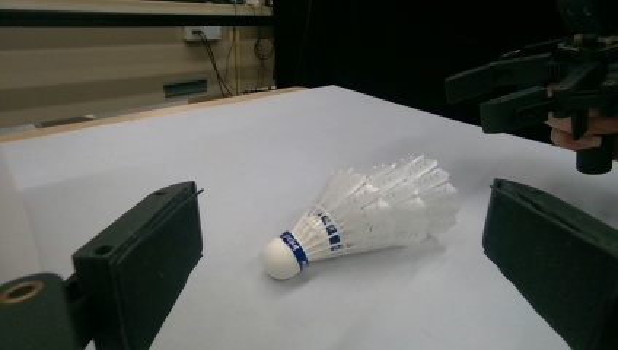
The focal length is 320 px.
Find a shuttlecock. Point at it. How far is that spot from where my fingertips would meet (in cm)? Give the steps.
Where the fingertips would meet: at (336, 195), depth ≈ 11.4 cm
Shuttlecock: at (382, 209), depth ≈ 19.8 cm
Forward = object depth - fingertip depth = 19.8 - 11.4 = 8.4 cm
Right of the fingertips ≈ 3.6 cm
Down from the fingertips ≈ 1.4 cm
Distance = √(forward² + right² + down²) = √(8.4² + 3.6² + 1.4²) = 9.2 cm
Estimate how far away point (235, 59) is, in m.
1.613
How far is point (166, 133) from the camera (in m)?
0.397
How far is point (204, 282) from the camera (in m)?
0.196
